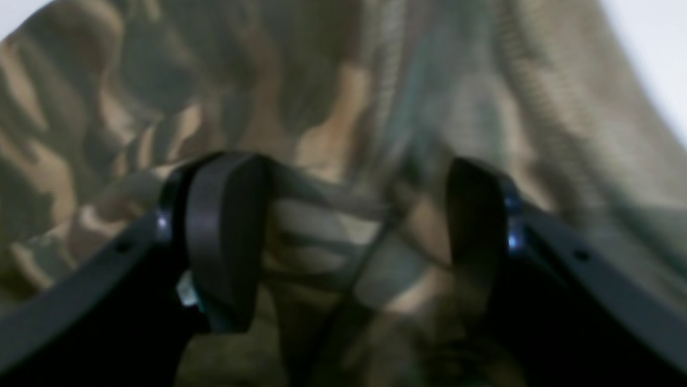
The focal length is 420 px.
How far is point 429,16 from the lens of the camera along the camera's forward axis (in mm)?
108

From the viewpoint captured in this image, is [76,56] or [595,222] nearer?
[595,222]

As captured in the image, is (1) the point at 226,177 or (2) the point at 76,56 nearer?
(1) the point at 226,177

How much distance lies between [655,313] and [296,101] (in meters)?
0.096

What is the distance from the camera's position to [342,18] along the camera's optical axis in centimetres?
11.2

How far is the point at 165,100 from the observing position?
5.32 inches

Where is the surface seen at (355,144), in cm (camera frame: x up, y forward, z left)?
(1.3, 11.3, -0.3)

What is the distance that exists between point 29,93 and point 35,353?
132mm

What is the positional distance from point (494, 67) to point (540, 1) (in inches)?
0.79

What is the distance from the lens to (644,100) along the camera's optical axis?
0.106m

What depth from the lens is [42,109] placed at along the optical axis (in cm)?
15.0

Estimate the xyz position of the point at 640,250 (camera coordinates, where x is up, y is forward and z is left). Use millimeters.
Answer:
(-14, 98, -72)

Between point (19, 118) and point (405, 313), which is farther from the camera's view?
point (19, 118)

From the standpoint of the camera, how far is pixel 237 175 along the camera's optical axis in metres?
0.094

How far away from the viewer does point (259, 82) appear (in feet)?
0.410

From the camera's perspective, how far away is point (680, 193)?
105mm

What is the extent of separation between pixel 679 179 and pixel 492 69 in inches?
2.20

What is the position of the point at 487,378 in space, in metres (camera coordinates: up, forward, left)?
(-0.050, 0.108, -0.039)

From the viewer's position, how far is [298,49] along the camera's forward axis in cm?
11.9

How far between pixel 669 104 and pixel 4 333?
145mm

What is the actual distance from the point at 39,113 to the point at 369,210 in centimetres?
12.5
